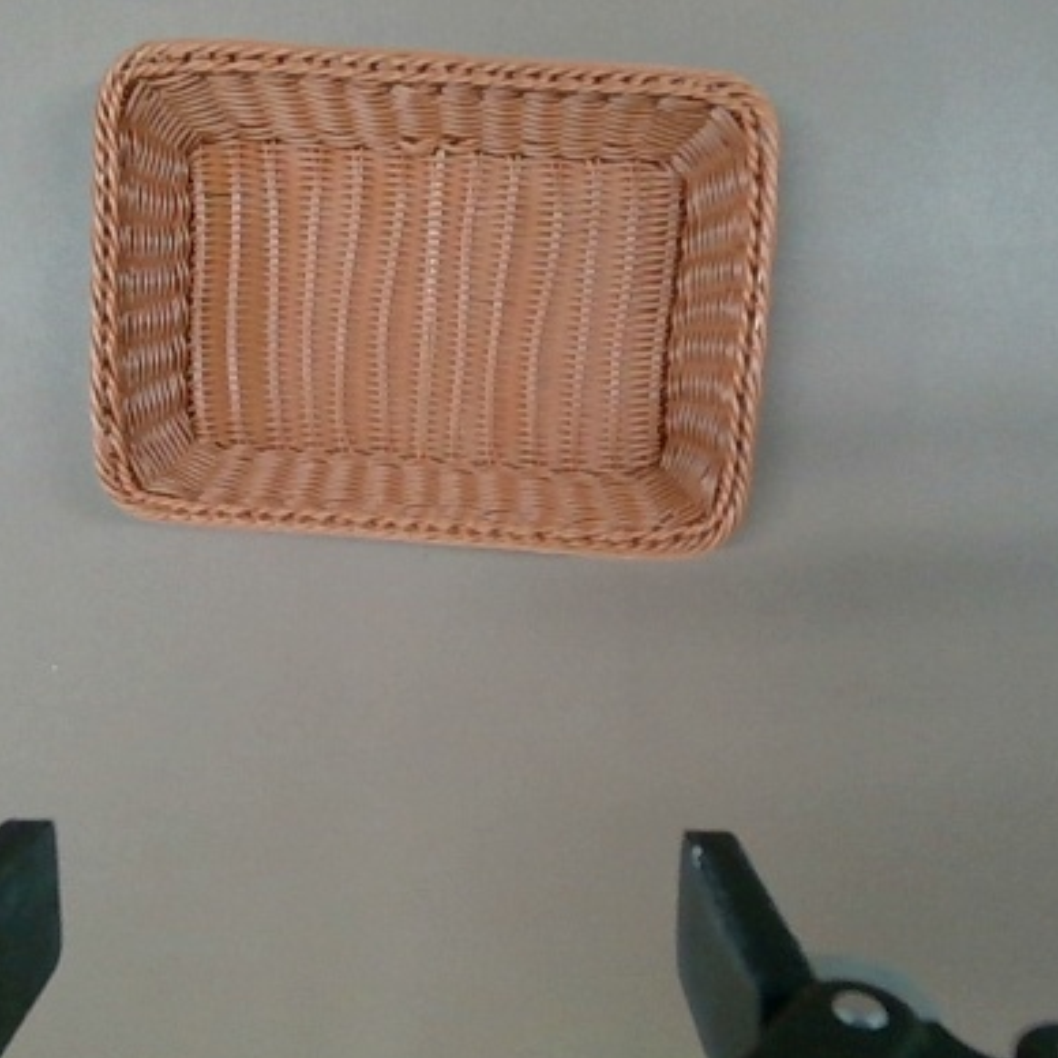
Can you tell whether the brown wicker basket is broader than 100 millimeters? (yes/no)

Yes.

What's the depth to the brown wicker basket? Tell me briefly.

595 millimeters from the camera.

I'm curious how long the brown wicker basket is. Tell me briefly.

About 343 millimeters.

